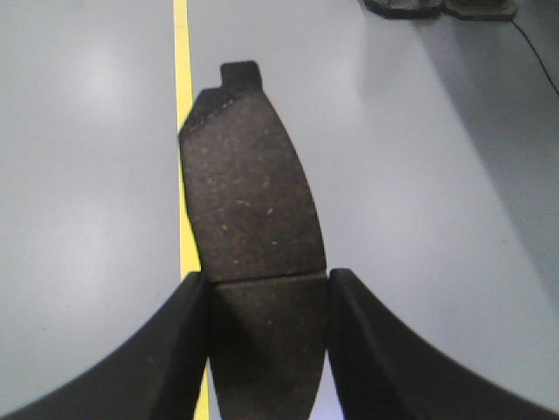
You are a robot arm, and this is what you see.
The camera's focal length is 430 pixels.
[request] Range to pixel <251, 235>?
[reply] The picture puts pixel <251, 235> at a depth of 116 millimeters.
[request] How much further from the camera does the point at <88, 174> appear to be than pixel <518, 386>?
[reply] The distance from the camera to the point at <88, 174> exceeds that to pixel <518, 386> by 210 millimeters.
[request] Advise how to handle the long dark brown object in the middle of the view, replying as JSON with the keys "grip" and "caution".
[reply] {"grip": "hold it firmly by its sides with moderate force", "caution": "move it slowly and keep its narrow tip clear of obstacles"}
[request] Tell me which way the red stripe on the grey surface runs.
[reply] The stripe is yellow, not red; it runs lengthwise.
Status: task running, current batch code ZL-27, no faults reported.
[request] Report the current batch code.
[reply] The current batch code is ZL-27.
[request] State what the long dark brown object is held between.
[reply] Between the two black gripper fingers.
